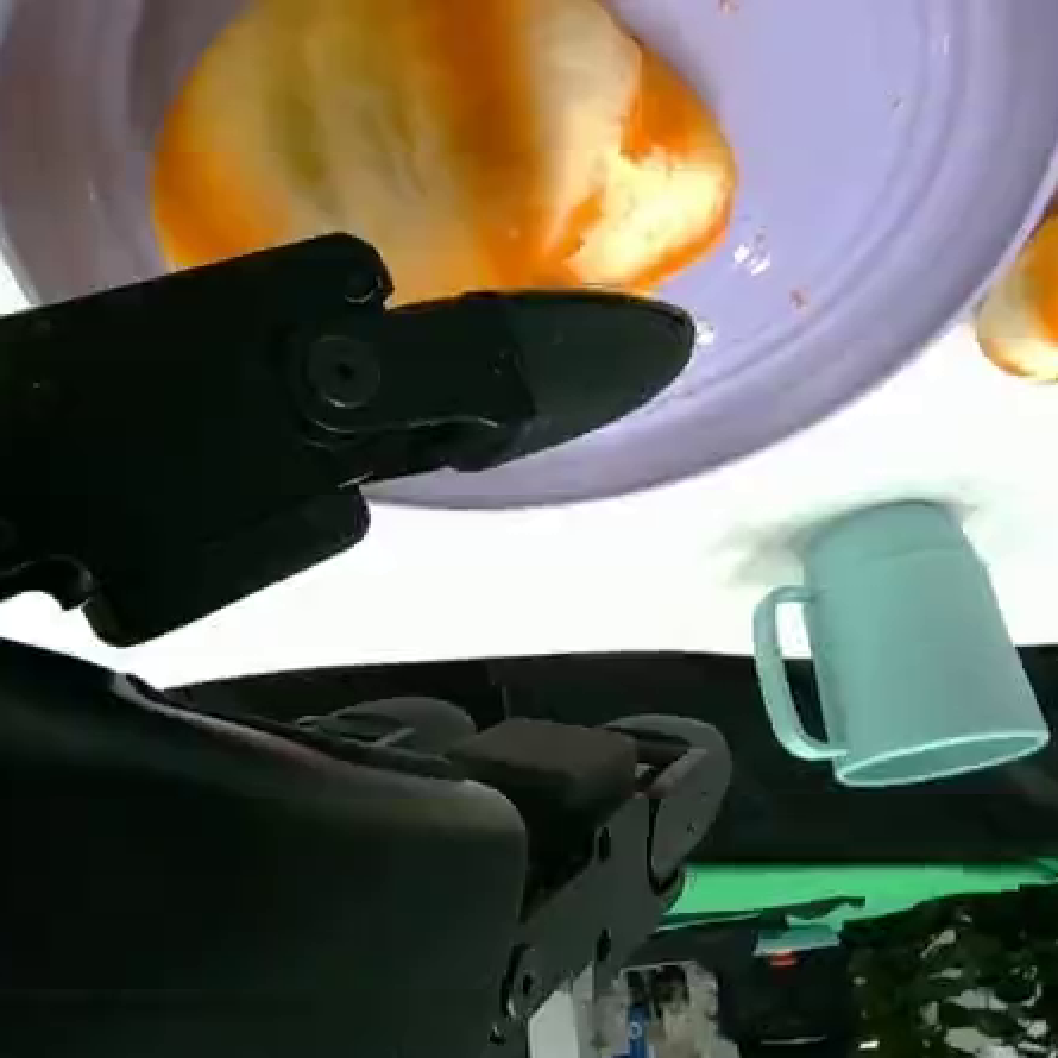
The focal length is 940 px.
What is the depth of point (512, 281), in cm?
15.3
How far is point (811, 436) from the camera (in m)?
0.304
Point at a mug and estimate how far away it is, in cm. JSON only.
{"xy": [928, 700], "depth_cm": 32.0}
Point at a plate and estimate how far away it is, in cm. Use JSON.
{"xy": [902, 129], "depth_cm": 18.1}
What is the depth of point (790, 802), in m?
0.794
